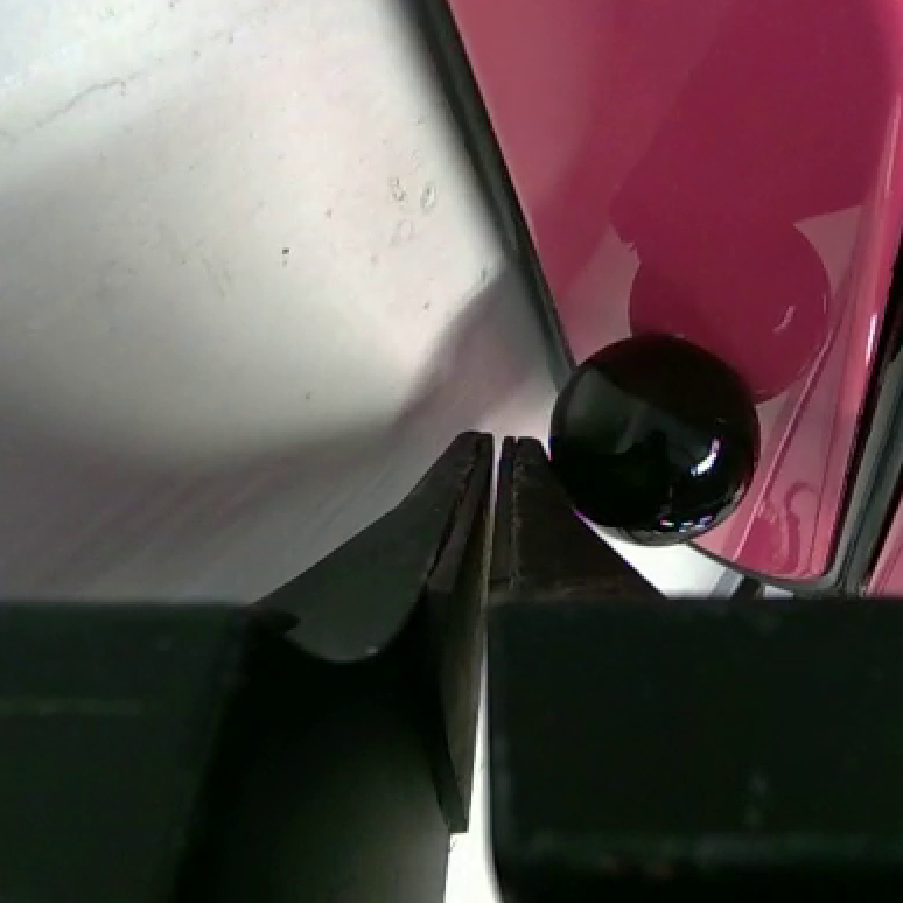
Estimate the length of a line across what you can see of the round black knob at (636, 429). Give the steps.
True size ≈ 3.0 cm
Opposite edges: (560, 391), (748, 485)
Size in pixels = √((748 - 560)² + (485 - 391)²) = 210 px
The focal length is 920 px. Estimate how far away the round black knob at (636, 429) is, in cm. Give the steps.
Distance = focal length × true size / size in pixels = 920 × 3.0 / 210 = 13.1 cm
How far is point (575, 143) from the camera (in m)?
0.106
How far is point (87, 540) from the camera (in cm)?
9.4
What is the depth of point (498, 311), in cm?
15.0
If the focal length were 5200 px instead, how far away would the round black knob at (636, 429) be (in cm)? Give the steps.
Distance = focal length × true size / size in pixels = 5200 × 3.0 / 210 = 74.3 cm
